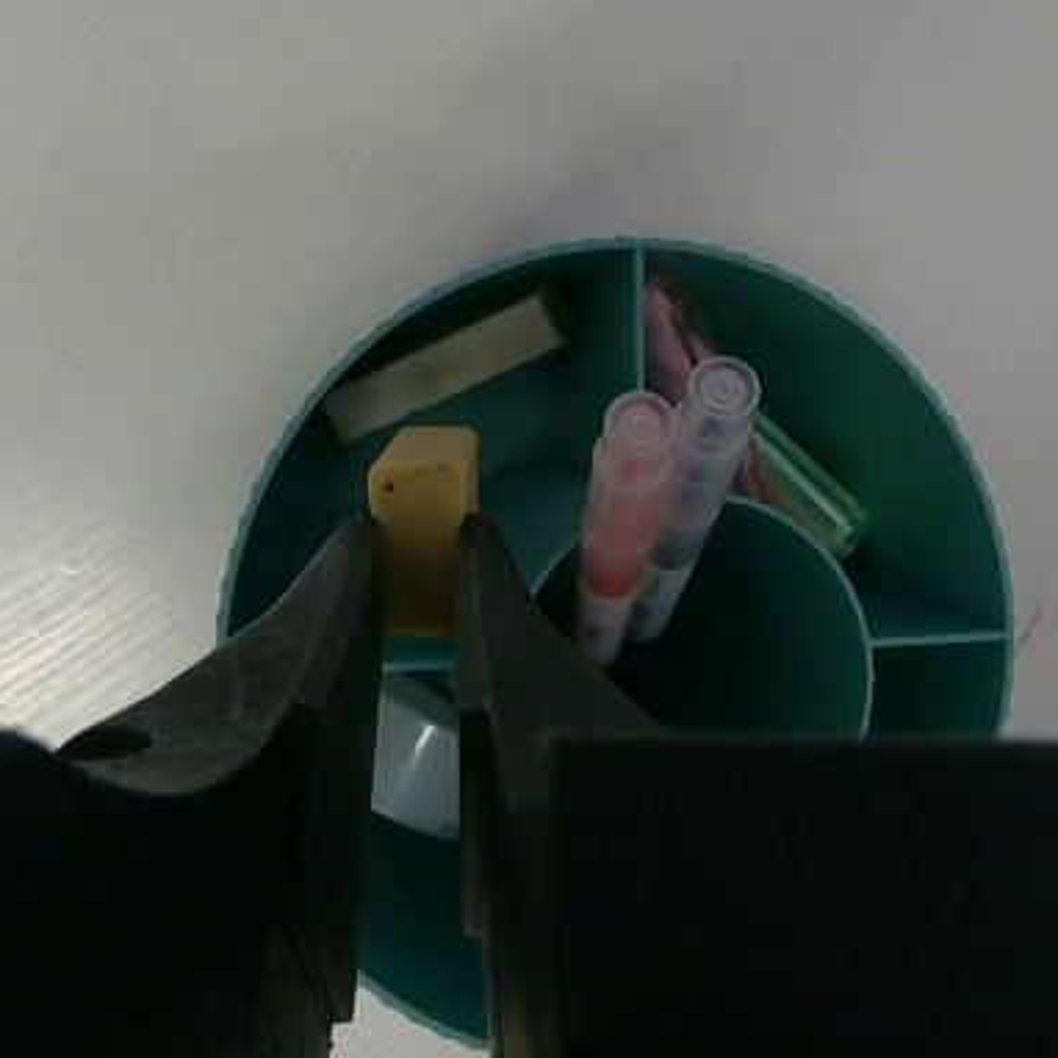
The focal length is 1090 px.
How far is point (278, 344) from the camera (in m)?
0.278
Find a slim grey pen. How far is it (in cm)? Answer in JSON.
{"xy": [702, 458], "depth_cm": 13.5}
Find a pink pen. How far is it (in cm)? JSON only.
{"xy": [627, 499], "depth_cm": 13.7}
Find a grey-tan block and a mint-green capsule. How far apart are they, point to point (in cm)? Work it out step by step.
Grey-tan block: pixel (438, 366), depth ≈ 22.8 cm
Mint-green capsule: pixel (812, 494), depth ≈ 24.7 cm
Gap across the image ≈ 8.9 cm
Depth gap = 24.7 - 22.8 = 1.9 cm
Straight-line distance = sqrt(gap across the image^2 + depth gap^2) = sqrt(8.9^2 + 1.9^2) = 9.1 cm
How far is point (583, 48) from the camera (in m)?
0.293
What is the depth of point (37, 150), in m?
0.269
